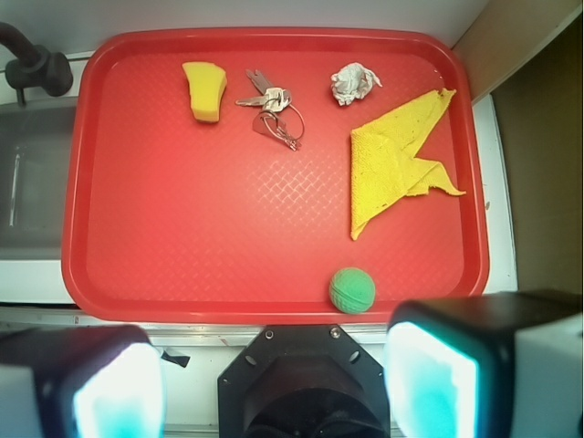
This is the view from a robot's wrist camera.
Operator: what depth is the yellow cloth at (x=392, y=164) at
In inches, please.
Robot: 11.3 inches
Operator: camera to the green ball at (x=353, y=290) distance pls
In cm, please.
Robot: 27.1 centimeters
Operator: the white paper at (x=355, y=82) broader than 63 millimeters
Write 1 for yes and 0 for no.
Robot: 0
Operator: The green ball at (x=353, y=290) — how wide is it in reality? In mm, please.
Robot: 41 millimeters
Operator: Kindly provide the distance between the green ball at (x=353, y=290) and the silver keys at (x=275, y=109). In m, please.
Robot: 0.196 meters
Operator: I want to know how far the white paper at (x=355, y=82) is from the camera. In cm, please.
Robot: 30.1 centimeters
